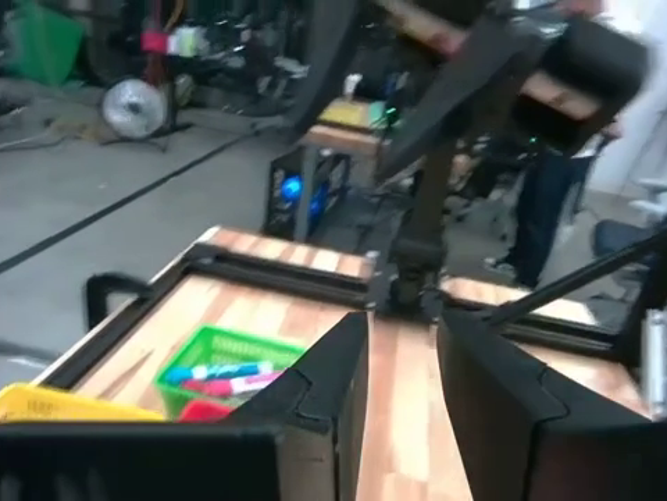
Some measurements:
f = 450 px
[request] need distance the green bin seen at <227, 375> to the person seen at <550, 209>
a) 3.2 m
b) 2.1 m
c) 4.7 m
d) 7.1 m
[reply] b
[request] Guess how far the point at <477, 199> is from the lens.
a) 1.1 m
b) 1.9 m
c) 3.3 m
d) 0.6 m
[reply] c
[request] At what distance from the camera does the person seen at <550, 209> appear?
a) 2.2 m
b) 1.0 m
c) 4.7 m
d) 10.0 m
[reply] a
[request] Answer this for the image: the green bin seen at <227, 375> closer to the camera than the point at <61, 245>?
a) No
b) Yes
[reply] b
